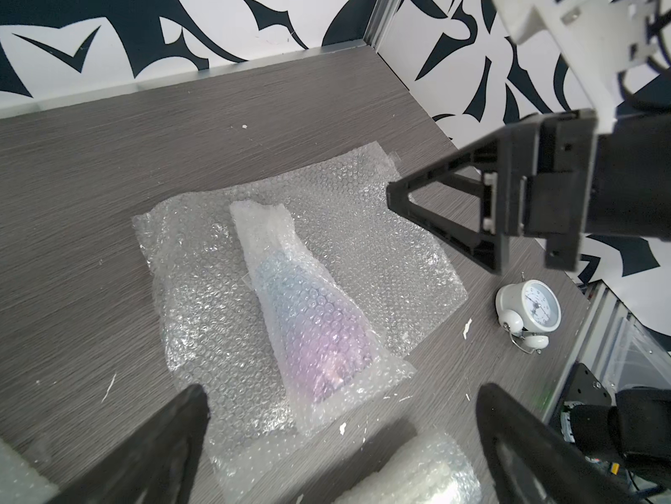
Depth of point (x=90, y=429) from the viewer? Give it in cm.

26.0 centimetres.

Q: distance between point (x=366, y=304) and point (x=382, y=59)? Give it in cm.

57.0 centimetres.

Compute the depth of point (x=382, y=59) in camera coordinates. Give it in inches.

26.0 inches.

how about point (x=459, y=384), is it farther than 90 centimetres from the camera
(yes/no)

No.

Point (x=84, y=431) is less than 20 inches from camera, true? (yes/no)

Yes.

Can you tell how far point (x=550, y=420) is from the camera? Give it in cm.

41.9 centimetres.

